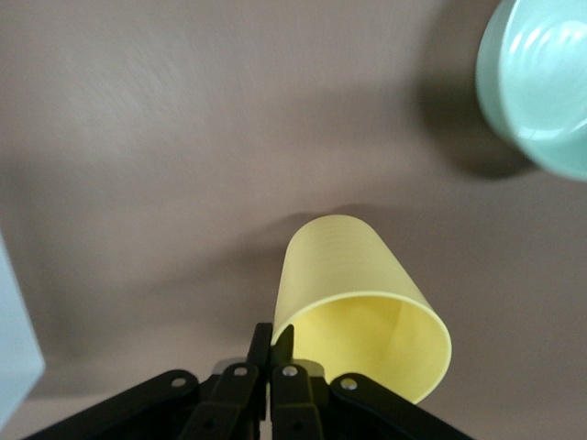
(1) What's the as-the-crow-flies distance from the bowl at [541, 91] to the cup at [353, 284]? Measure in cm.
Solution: around 16.8 cm
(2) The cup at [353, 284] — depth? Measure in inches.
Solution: around 5.4 in
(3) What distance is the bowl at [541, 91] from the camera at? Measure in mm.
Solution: around 202 mm
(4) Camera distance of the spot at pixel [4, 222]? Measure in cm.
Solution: around 21.6 cm
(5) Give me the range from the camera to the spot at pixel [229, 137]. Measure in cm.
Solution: around 20.6 cm
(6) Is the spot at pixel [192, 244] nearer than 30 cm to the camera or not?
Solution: yes
